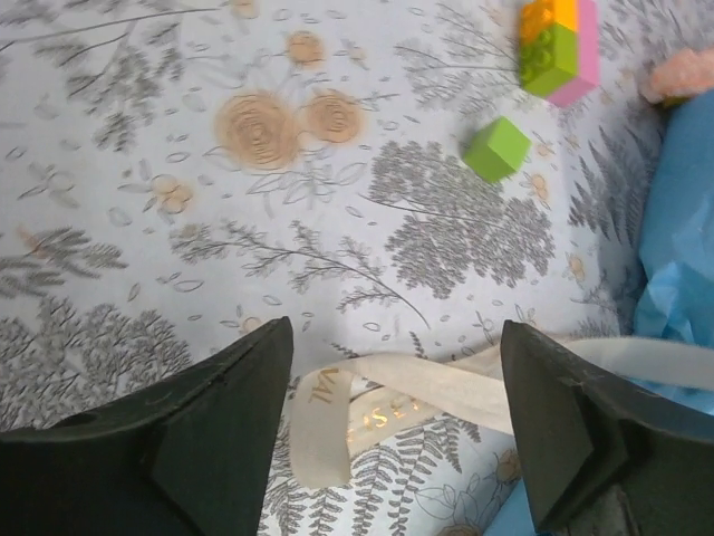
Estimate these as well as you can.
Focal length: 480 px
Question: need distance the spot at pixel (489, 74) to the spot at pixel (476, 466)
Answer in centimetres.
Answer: That's roughly 24 centimetres.

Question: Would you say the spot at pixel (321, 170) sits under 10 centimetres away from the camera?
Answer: No.

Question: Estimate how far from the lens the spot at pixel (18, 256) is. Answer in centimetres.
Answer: Its depth is about 19 centimetres.

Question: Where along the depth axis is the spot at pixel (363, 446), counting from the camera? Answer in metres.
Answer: About 0.23 metres from the camera.

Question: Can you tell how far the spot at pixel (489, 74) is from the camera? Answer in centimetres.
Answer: The camera is 30 centimetres from the spot at pixel (489, 74).

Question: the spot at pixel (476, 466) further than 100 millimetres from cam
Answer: Yes.

